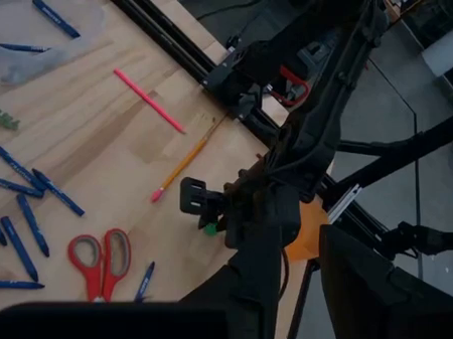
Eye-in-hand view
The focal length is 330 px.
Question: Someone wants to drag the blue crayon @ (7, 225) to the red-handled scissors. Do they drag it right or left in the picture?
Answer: right

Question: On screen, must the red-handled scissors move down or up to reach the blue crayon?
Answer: up

